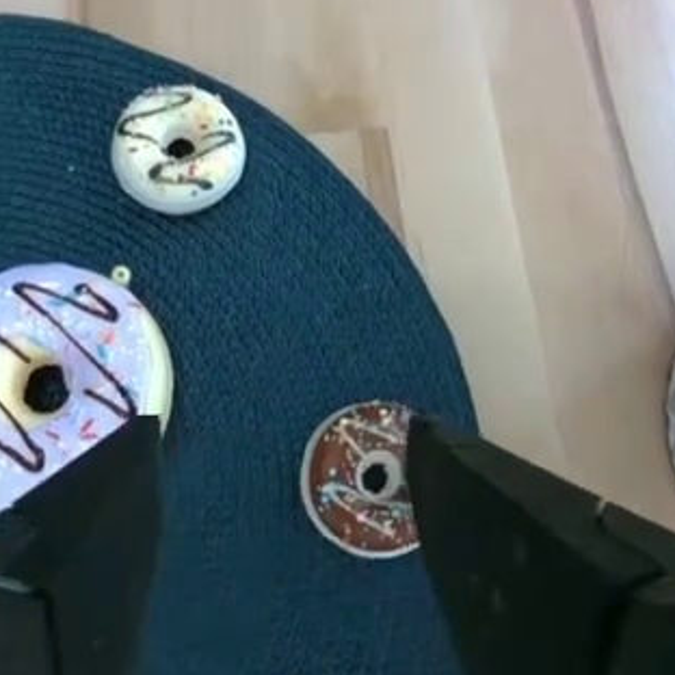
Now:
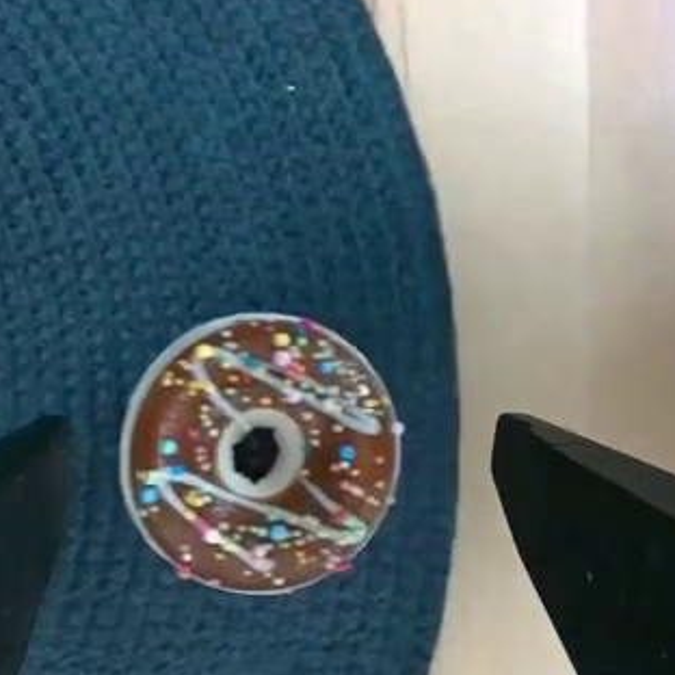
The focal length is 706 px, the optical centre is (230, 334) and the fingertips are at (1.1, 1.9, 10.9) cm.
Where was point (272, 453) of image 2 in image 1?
[383, 477]
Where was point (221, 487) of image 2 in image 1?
[360, 494]
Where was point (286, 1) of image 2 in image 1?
[357, 242]
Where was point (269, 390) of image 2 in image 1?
[380, 438]
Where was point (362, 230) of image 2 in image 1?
[414, 357]
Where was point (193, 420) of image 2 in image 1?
[343, 457]
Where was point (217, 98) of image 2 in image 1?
[326, 294]
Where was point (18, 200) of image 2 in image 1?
[226, 356]
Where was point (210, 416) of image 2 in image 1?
[351, 455]
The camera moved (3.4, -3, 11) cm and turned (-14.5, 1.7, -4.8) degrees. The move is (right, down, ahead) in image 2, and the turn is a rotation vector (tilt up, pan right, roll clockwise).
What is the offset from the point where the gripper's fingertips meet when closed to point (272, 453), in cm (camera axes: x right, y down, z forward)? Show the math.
In image 1: (383, 477)
Lens distortion: small
Without the rotation = (383, 477) rotated by (14.5, -1.7, 4.8) degrees = (353, 307)
Disparity in y = 307 - 453 = -146 px
Pixels from centre = 307 - 334 = -27 px
Depth = (focal length * move down - pixels from centre * move ahead) / disparity = (706 * (-3) - (-27) * 11) / (-146) = (-2118 - (-297)) / (-146) = -1821 / (-146) = 12.5 cm
Right of the camera = (x - centre x) * depth / focal length = (272 - 230) * 12.5 / 706 = 0.7 cm
Down from the camera = (y - centre y) * depth / focal length = (453 - 334) * 12.5 / 706 = 2.1 cm
From the fingertips = (right, down, depth) - fingertips = (0.7, 2.1, 12.5) - (1.1, 1.9, 10.9) = (-0.4, 0.2, 1.6) cm
If I closed now, would that point be between the fingertips? maybe
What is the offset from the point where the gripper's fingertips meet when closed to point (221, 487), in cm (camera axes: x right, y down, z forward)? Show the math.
In image 1: (360, 494)
Lens distortion: small
Without the rotation = (360, 494) rotated by (14.5, -1.7, 4.8) degrees = (329, 322)
Disparity in y = 322 - 487 = -165 px
Pixels from centre = 322 - 334 = -12 px
Depth = (focal length * move down - pixels from centre * move ahead) / disparity = (706 * (-3) - (-12) * 11) / (-165) = (-2118 - (-132)) / (-165) = -1986 / (-165) = 12.0 cm
Right of the camera = (x - centre x) * depth / focal length = (221 - 230) * 12.0 / 706 = -0.2 cm
Down from the camera = (y - centre y) * depth / focal length = (487 - 334) * 12.0 / 706 = 2.6 cm
From the fingertips = (right, down, depth) - fingertips = (-0.2, 2.6, 12.0) - (1.1, 1.9, 10.9) = (-1.3, 0.7, 1.1) cm
If I closed now, would that point be between the fingertips? maybe
